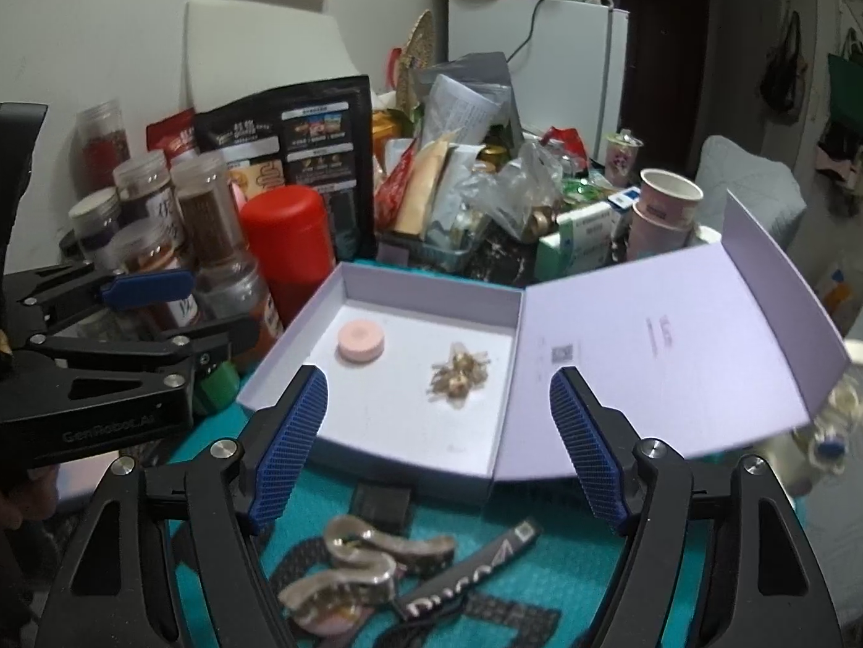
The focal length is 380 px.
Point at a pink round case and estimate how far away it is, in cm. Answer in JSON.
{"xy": [359, 339], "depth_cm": 39.6}
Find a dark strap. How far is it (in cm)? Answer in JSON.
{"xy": [471, 575], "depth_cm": 19.7}
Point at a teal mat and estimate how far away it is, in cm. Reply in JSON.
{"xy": [577, 551], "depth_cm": 22.3}
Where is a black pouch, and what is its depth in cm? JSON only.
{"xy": [304, 143], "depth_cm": 44.6}
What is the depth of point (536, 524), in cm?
22.8
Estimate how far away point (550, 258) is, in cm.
48.9
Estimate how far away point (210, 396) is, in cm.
31.5
